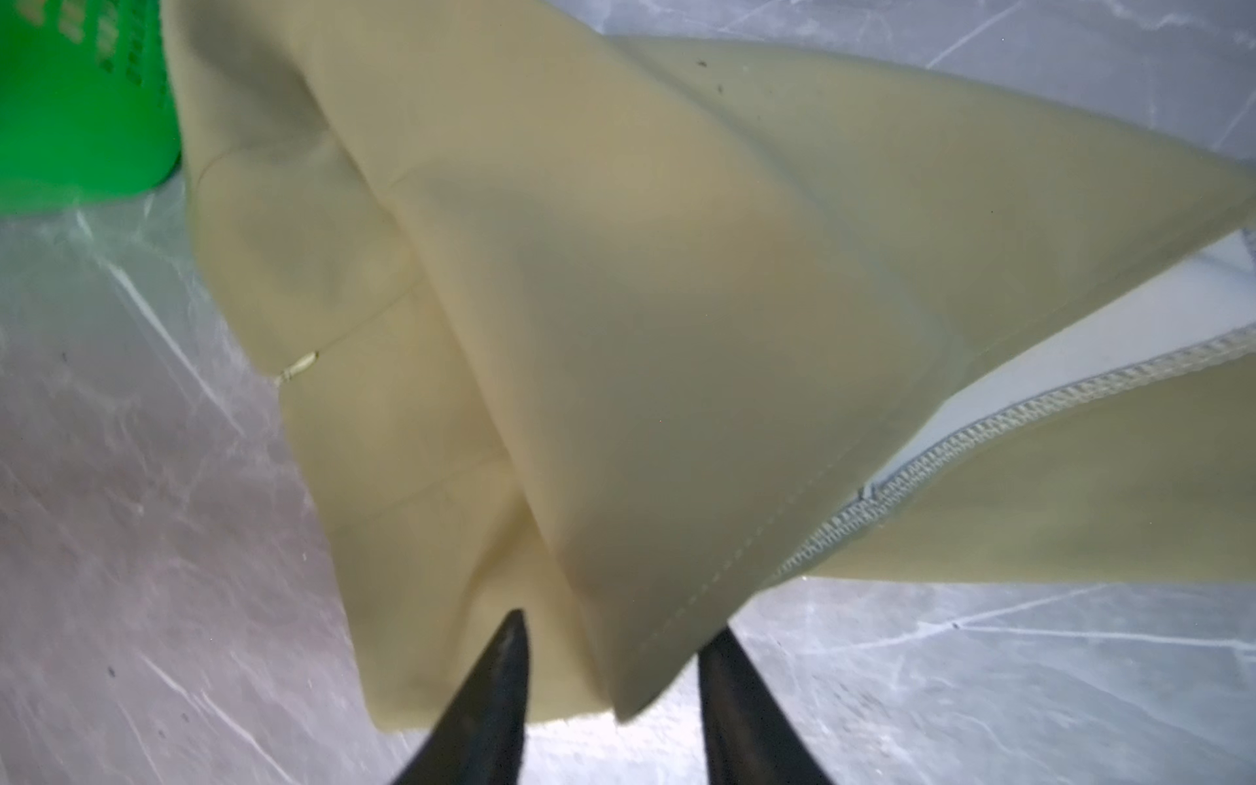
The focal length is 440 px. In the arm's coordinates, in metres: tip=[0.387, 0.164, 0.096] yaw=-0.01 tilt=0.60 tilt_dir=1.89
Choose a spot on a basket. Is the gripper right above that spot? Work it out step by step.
Basket: pixel (89, 129)
Going straight down, the gripper lands at: (652, 536)
Error right in the image ~ -0.244 m
Error up in the image ~ 0.164 m
Image right, in the arm's axes = (cos(yaw), sin(yaw)) = (cos(-0.01), sin(-0.01)) = (1.000, -0.010)
Image up, in the arm's axes = (-sin(yaw), cos(yaw)) = (0.010, 1.000)
Move = error right * image right + error up * image up = -0.244 * (1.000, -0.010) + 0.164 * (0.010, 1.000) = (-0.242, 0.166) m
New position = tip + move = (0.387, 0.164) + (-0.242, 0.166) = (0.145, 0.330) m
Length of the move = sqrt((-0.242)**2 + 0.166**2) = 0.293 m
Lined up (within 0.02 m)? 0.293 >= 0.02, so no
